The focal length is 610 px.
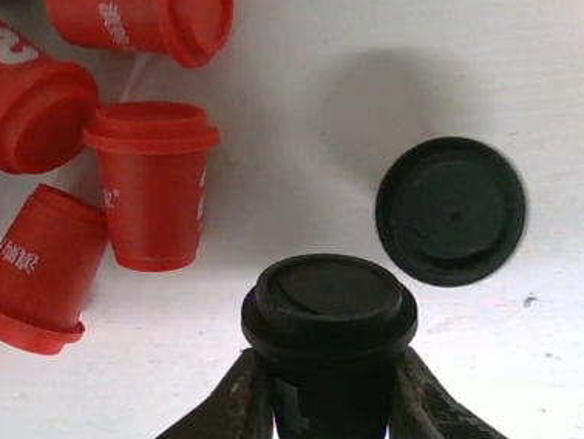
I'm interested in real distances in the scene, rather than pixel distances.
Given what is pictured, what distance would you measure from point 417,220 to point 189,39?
0.074m

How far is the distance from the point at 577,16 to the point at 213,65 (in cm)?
10.4

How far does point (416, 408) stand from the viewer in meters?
0.100

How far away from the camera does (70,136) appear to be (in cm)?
17.4

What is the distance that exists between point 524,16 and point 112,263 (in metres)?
0.143

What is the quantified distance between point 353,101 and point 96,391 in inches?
4.95

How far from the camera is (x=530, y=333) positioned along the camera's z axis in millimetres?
184

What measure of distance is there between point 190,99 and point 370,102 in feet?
0.175

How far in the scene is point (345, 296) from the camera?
124 mm

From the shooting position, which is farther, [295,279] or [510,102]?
[510,102]

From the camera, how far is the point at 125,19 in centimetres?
15.7

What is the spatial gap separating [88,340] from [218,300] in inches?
1.82

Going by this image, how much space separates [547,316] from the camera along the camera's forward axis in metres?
0.183

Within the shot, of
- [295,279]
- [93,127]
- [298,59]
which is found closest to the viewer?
[295,279]

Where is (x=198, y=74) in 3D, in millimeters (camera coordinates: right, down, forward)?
(-28, -43, 184)

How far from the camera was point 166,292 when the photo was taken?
193 millimetres

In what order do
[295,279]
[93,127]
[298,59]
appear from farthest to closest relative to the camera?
1. [298,59]
2. [93,127]
3. [295,279]

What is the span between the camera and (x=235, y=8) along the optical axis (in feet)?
0.594

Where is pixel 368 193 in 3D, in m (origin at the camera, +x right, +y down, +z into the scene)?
(0.023, -0.007, 0.184)

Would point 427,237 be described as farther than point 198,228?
No

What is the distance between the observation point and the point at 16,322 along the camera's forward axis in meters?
0.163

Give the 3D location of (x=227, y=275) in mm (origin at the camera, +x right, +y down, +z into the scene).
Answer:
(-20, 18, 190)

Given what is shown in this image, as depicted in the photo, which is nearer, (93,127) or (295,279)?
(295,279)
